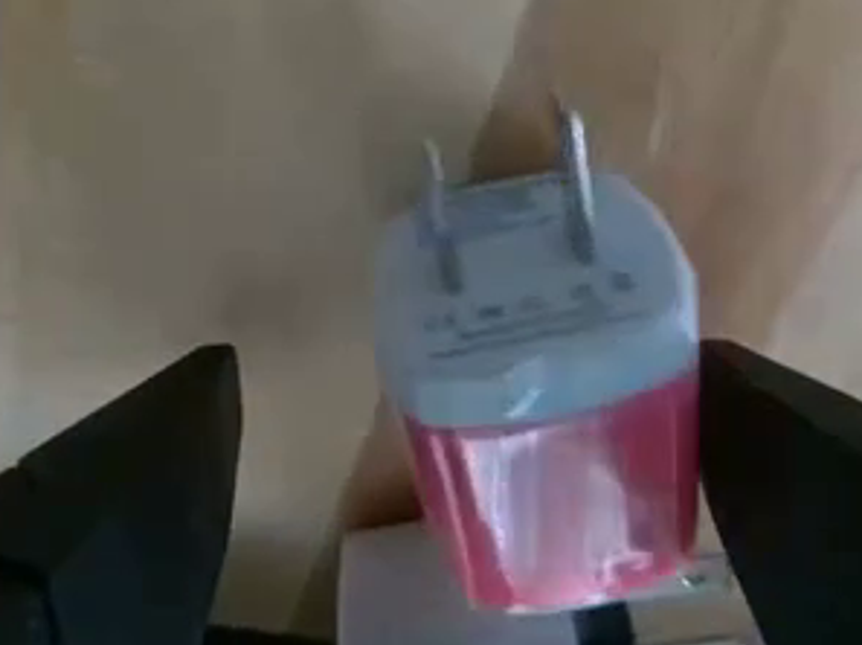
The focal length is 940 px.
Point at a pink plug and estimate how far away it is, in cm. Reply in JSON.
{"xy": [544, 390], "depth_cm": 8.5}
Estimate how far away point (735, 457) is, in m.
0.09
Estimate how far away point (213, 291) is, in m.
0.11
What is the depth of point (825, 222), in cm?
11.0
